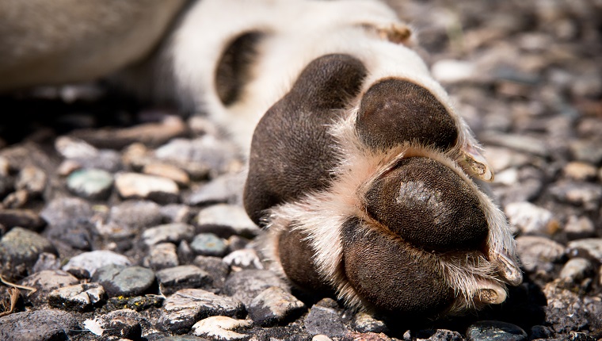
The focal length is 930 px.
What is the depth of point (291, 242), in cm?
22.9
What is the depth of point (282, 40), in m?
0.297
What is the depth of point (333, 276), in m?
0.221
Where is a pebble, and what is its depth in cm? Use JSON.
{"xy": [196, 309], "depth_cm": 22.6}
